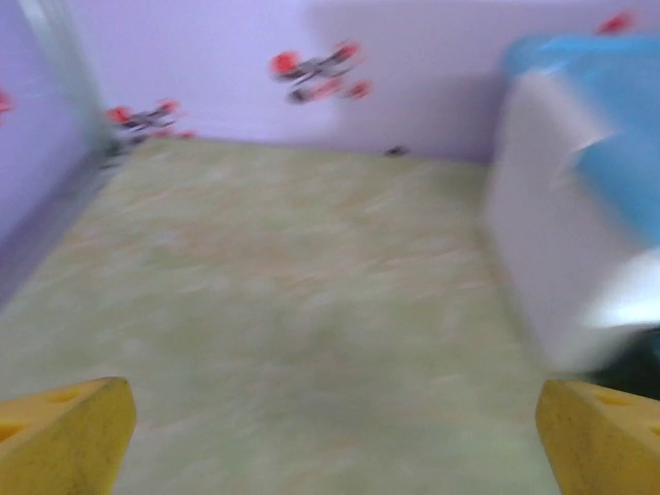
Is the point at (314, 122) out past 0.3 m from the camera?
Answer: yes
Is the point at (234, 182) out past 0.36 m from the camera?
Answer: yes
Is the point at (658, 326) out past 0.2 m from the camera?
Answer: yes
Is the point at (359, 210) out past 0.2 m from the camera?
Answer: yes
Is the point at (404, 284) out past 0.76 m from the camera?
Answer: no
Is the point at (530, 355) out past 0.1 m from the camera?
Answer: yes
